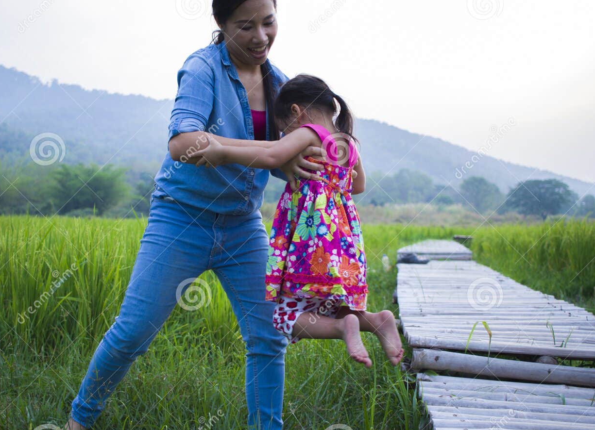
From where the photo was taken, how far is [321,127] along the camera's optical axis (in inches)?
77.8

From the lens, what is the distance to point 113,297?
3.32 meters

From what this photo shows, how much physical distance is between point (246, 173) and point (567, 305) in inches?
108

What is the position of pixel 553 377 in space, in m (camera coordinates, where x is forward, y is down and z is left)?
(2.47, 0.76, -1.20)

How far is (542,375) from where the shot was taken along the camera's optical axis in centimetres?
249

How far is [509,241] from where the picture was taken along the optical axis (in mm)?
8587

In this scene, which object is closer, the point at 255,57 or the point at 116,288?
the point at 255,57

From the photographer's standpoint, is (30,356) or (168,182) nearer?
(168,182)

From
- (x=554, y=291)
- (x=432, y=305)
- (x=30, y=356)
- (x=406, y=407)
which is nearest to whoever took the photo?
(x=406, y=407)

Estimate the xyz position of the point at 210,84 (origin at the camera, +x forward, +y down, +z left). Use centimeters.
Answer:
(197, -50, 33)

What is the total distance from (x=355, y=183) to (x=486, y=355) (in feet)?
4.03

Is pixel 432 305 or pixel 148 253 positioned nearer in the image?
pixel 148 253

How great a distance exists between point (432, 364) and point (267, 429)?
0.85 meters

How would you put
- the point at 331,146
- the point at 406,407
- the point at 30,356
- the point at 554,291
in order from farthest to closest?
1. the point at 554,291
2. the point at 30,356
3. the point at 406,407
4. the point at 331,146

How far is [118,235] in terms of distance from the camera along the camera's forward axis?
14.4 feet

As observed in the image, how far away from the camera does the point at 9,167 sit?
1057 cm

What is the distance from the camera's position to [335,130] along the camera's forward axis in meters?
2.07

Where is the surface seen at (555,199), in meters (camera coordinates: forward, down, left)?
(19.57, -0.55, -9.44)

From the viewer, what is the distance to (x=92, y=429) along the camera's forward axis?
7.05ft

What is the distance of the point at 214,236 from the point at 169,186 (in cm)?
28

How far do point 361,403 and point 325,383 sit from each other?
236mm

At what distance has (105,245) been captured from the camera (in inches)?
158

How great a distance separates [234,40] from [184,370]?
5.73 ft
